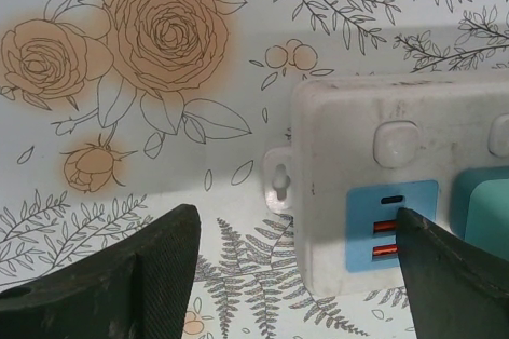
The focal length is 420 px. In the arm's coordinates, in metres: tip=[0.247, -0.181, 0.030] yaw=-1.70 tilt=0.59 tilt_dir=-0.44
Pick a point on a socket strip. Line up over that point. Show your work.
Socket strip: pixel (374, 131)
Spot straight below the gripper: (295, 213)
Error right in the picture ~ 0.025 m
Error up in the picture ~ 0.032 m
Picture right, in the arm's axes = (cos(yaw), sin(yaw)) = (cos(-1.70), sin(-1.70)) = (-0.129, -0.992)
Picture up, in the arm's axes = (-sin(yaw), cos(yaw)) = (0.992, -0.129)
Move = error right * picture right + error up * picture up = 0.025 * (-0.129, -0.992) + 0.032 * (0.992, -0.129) = (0.029, -0.029) m
New position = tip + move = (0.247, -0.181) + (0.029, -0.029) = (0.276, -0.210) m
Length of the move = sqrt(0.029**2 + (-0.029)**2) = 0.041 m
Lined up already (within 0.02 m)? 0.041 >= 0.02, so no
